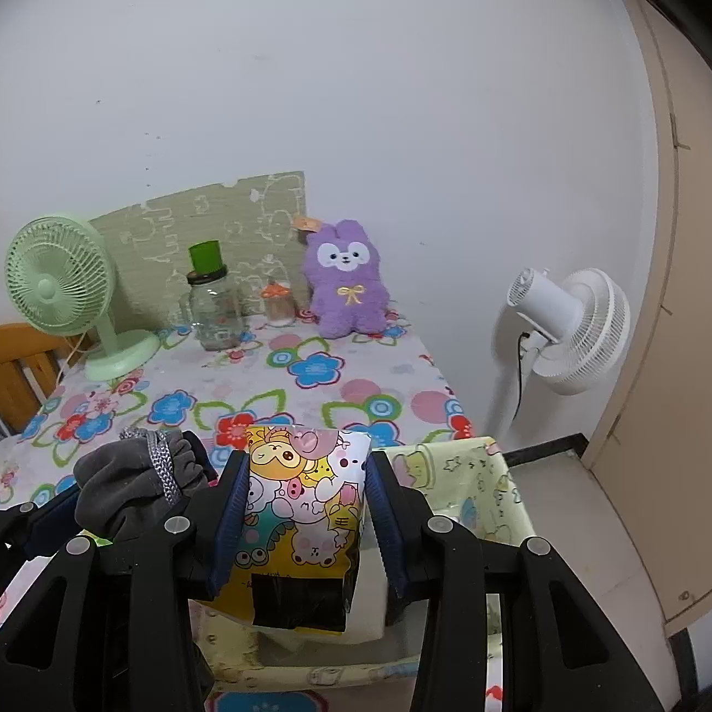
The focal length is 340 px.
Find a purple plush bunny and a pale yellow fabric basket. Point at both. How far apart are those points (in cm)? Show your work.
Purple plush bunny: pixel (346, 285), depth ≈ 54.3 cm
Pale yellow fabric basket: pixel (470, 482), depth ≈ 23.8 cm
Difference in the image plane ≈ 24.3 cm
Depth difference = 54.3 - 23.8 = 30.5 cm
Distance = sqrt(difference in the image plane^2 + depth difference^2) = sqrt(24.3^2 + 30.5^2) = 39.0 cm
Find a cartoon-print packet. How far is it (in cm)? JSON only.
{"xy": [305, 504], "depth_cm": 10.6}
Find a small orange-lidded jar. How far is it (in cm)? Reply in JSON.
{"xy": [278, 307], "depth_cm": 60.6}
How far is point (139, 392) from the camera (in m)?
0.502
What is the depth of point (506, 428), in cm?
75.3
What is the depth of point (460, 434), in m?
0.358
